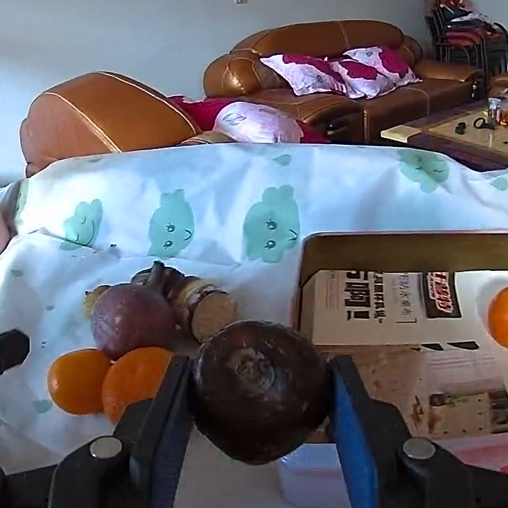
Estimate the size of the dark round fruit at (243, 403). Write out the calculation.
True size ≈ 3.6 cm
Edges: (209, 438), (307, 340)
Size in pixels = sqrt((307 - 209)^2 + (438 - 340)^2) = 139 px
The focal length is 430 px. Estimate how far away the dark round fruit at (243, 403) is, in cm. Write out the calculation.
Distance = focal length * true size / size in pixels = 430 * 3.6 / 139 = 11.1 cm
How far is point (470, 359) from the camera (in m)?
0.212
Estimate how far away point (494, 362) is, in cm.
20.6
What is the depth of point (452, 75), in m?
2.975
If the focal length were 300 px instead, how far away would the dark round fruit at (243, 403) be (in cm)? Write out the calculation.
Distance = focal length * true size / size in pixels = 300 * 3.6 / 139 = 7.8 cm
